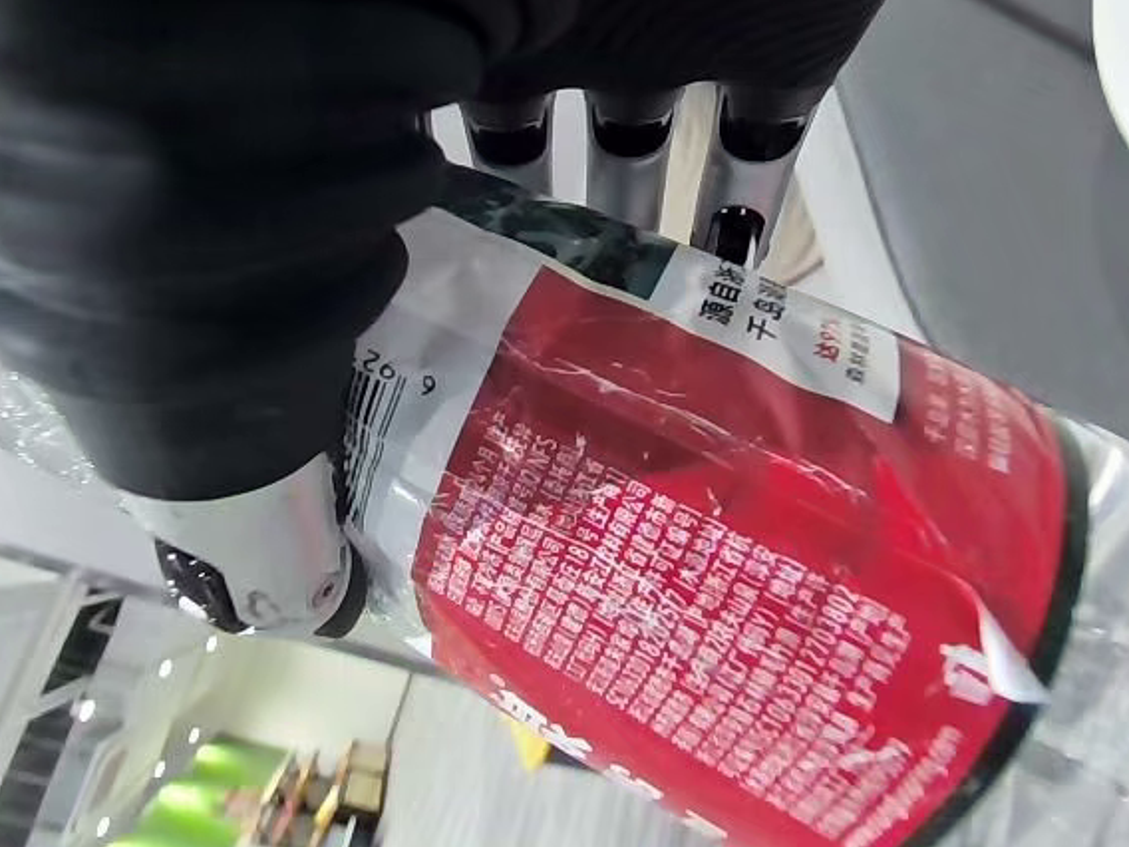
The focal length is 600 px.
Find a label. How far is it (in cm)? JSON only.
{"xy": [756, 581], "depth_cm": 7.1}
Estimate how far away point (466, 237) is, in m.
0.088
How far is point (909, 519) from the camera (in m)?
0.071
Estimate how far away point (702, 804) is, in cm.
7.7
